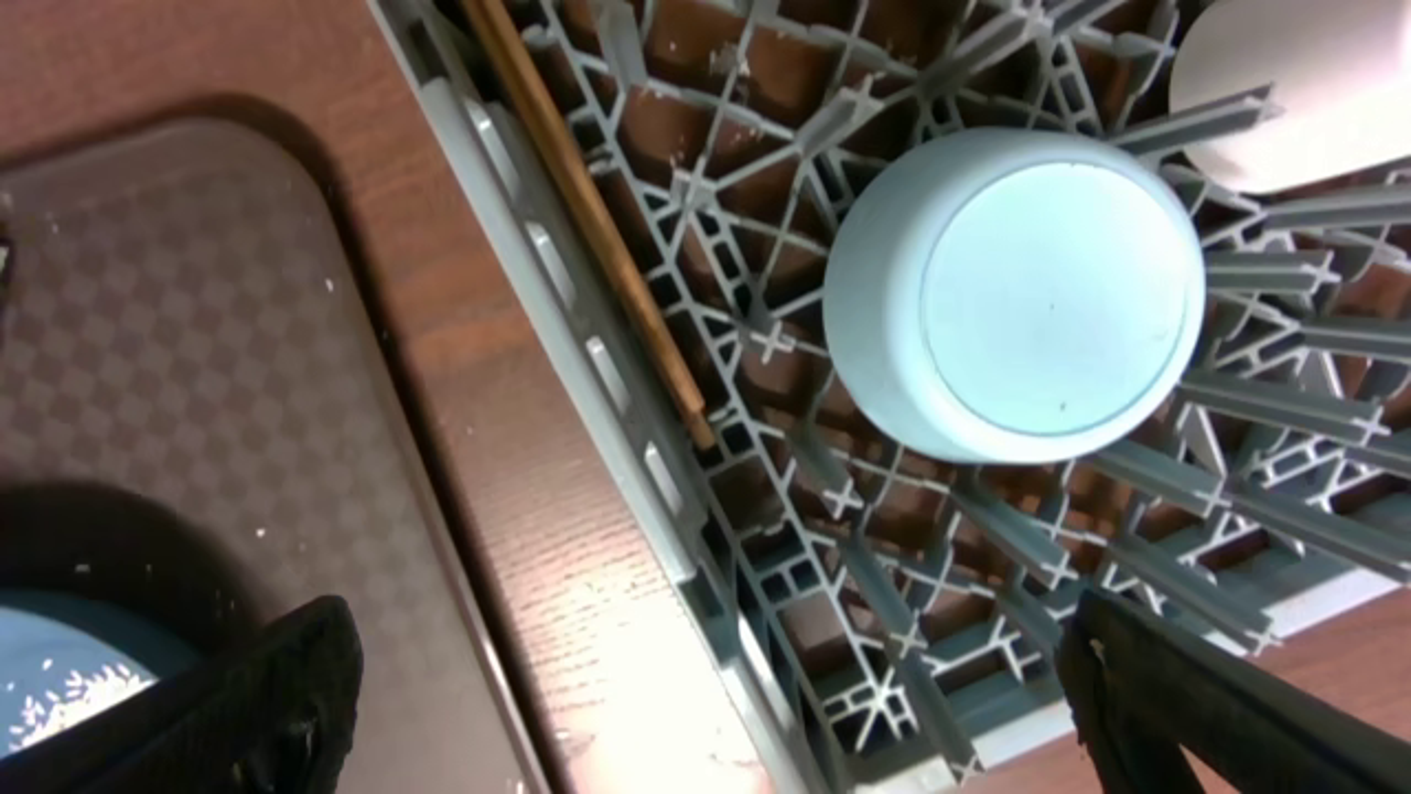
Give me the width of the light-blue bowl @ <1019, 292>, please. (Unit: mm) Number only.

112

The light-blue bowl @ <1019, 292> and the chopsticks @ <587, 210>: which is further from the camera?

chopsticks

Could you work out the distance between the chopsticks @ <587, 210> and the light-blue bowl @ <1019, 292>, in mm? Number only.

153

